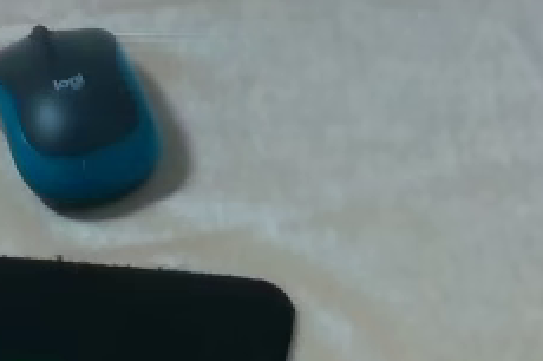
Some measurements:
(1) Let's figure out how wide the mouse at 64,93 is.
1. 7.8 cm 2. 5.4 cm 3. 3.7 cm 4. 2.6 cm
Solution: 2
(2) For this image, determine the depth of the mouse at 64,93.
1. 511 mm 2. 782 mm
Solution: 1
